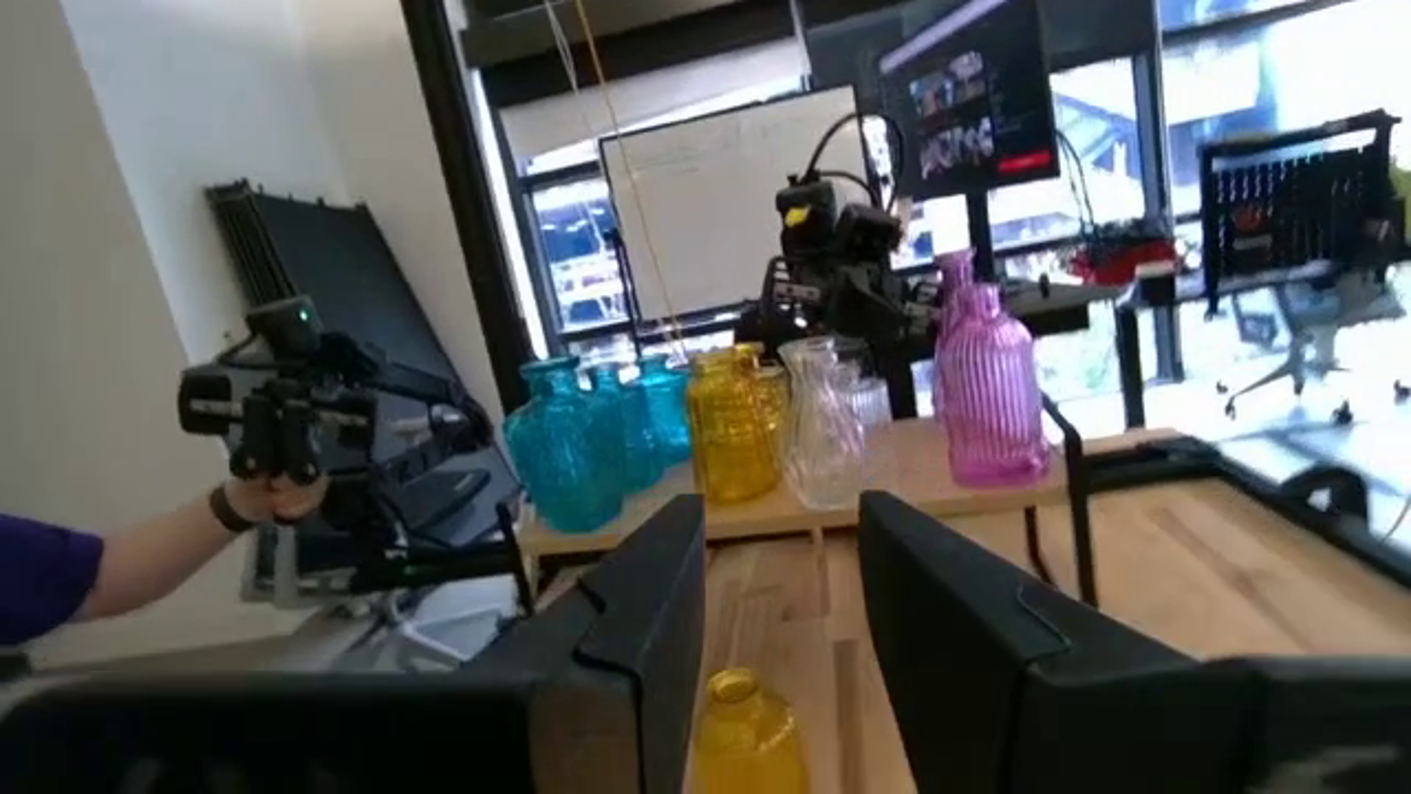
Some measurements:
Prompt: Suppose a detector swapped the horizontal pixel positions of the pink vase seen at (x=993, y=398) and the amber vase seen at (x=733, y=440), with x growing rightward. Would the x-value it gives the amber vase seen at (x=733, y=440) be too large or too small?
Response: too large

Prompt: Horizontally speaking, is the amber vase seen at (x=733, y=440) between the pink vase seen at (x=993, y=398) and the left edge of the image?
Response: yes

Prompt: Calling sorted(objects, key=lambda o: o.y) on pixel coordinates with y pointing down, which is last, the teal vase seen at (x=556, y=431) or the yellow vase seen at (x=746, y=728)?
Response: the yellow vase

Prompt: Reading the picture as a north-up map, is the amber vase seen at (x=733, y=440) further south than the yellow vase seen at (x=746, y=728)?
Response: no

